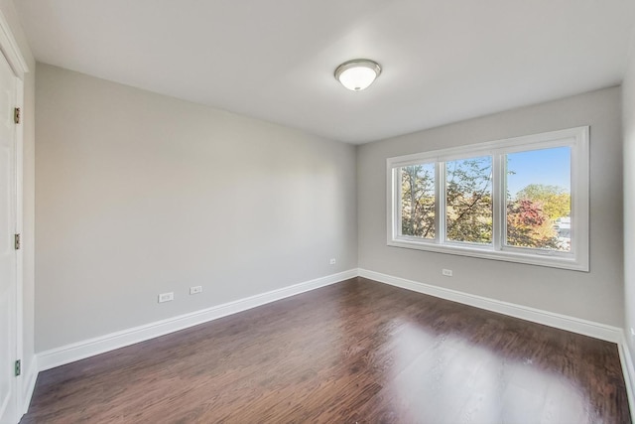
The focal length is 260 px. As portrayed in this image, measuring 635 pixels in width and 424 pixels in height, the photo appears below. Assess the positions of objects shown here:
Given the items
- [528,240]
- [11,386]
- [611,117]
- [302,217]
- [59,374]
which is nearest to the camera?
[11,386]

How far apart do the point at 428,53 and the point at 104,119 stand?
2977mm

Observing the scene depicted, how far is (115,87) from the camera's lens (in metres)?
2.55

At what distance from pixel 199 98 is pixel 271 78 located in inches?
39.4

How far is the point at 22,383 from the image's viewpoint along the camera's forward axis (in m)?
1.77

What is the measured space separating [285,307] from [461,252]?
2.63 metres

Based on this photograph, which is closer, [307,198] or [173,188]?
[173,188]

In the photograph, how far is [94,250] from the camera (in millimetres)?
2451

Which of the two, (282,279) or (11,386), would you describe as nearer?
(11,386)

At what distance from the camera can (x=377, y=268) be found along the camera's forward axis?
486 cm

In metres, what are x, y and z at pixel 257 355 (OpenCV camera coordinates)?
(-0.56, 1.35, 2.45)

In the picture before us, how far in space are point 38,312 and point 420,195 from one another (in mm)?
4769

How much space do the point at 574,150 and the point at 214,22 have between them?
12.4 ft

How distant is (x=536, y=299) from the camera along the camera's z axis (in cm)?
312

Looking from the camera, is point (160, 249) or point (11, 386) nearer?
point (11, 386)

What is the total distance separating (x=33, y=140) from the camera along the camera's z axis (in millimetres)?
2109

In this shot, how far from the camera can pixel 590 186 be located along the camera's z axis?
2.77 meters

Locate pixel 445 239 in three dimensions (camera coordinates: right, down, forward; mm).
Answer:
(1999, 432, 4062)

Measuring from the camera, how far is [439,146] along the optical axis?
3992mm

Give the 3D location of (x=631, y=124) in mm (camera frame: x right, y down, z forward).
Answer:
(2431, -676, 2021)

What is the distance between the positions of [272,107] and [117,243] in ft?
7.32

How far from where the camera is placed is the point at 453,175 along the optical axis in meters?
3.95

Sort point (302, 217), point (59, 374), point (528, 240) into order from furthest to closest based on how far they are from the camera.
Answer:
point (302, 217)
point (528, 240)
point (59, 374)
